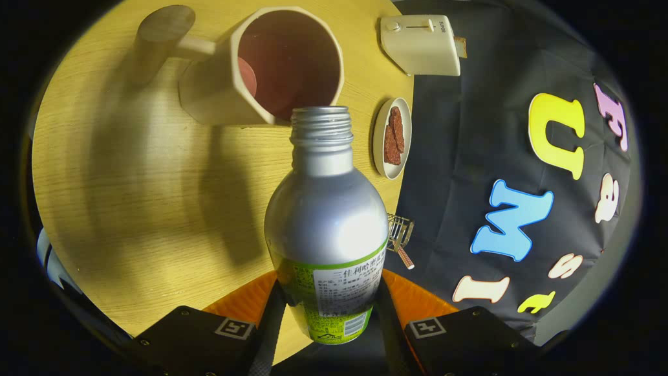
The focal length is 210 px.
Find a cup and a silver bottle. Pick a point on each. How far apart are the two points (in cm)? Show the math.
Cup: at (263, 70), depth ≈ 15.7 cm
Silver bottle: at (326, 219), depth ≈ 8.1 cm
Gap across the image ≈ 15.0 cm
Depth gap = 15.7 - 8.1 = 7.6 cm
Straight-line distance = √(gap across the image² + depth gap²) = √(15.0² + 7.6²) = 16.8 cm
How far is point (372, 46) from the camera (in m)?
0.35
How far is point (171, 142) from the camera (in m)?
0.14
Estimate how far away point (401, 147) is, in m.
0.49
